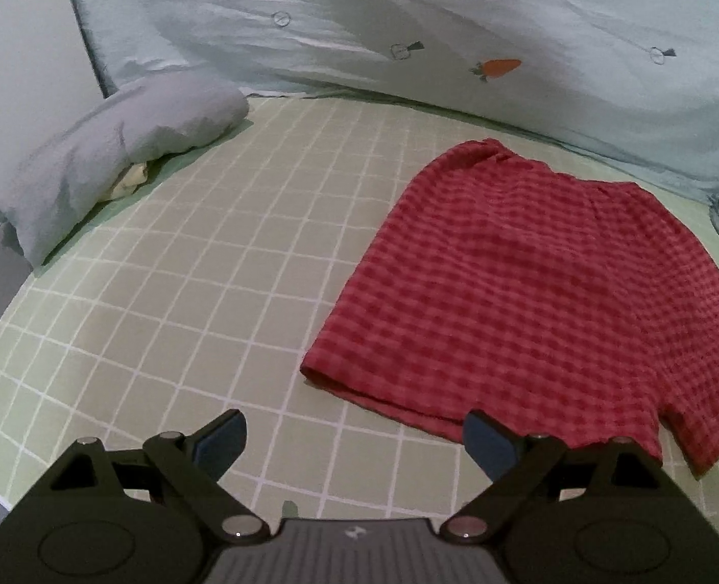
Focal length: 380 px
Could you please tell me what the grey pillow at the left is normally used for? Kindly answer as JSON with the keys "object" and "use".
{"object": "grey pillow", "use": "supporting the head while resting or sleeping"}
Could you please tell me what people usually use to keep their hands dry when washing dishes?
Rubber gloves
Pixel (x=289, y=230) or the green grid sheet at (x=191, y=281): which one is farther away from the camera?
pixel (x=289, y=230)
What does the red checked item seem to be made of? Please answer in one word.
Fabric
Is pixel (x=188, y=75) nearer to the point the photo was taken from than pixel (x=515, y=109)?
yep
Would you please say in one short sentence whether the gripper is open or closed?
The gripper is open.
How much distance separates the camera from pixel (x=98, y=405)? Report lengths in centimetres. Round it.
21 centimeters
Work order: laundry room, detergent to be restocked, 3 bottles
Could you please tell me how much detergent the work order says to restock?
3 bottles
